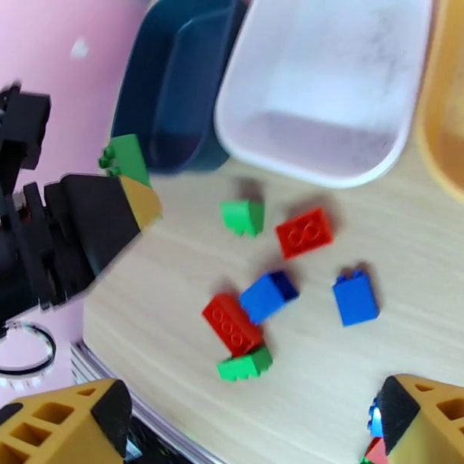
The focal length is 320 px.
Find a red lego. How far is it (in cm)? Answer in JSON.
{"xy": [307, 233], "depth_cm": 27.1}
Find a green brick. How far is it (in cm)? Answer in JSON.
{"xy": [122, 156], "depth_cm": 20.6}
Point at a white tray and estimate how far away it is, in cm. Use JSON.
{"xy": [320, 91], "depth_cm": 27.8}
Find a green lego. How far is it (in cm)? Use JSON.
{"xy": [247, 366], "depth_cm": 29.6}
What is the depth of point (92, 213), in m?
0.160
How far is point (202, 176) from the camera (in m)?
0.359
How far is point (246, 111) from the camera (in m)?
0.278
